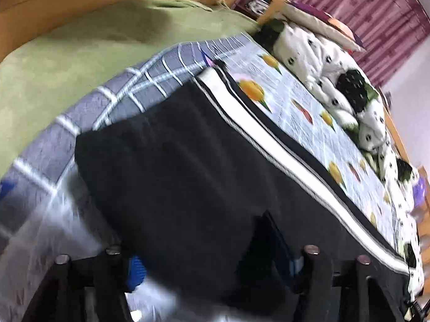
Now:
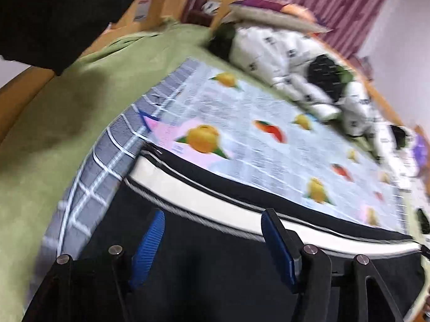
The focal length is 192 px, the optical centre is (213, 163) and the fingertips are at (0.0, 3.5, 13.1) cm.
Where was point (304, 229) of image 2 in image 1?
[327, 192]
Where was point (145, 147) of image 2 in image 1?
[215, 63]
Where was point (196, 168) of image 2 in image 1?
[251, 102]
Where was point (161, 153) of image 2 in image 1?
[227, 73]
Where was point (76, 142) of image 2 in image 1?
[142, 46]
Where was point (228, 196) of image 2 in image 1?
[274, 135]
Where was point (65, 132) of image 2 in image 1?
[132, 37]
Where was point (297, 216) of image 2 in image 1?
[324, 177]
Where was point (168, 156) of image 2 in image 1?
[231, 80]
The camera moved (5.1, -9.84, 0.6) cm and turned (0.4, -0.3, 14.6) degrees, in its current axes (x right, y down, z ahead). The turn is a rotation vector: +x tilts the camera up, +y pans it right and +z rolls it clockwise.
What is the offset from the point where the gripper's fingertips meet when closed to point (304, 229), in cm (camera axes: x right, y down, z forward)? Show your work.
Same point in image 1: (327, 192)
Lens distortion: too large to triangulate
Depth ≈ 24.8 cm
Right of the camera ≈ 13.5 cm
Down from the camera ≈ 9.8 cm
From the fingertips = (right, down, depth) - fingertips = (13.5, 9.8, 24.8) - (0.0, 3.5, 13.1) = (13.5, 6.3, 11.7) cm
Between the fingers? no
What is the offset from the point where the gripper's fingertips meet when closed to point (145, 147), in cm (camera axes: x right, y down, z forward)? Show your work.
Same point in image 1: (215, 63)
Lens distortion: too large to triangulate
Depth ≈ 21.3 cm
Right of the camera ≈ -7.9 cm
Down from the camera ≈ -1.9 cm
From the fingertips = (right, down, depth) - fingertips = (-7.9, -1.9, 21.3) - (0.0, 3.5, 13.1) = (-7.9, -5.4, 8.2) cm
Between the fingers? no
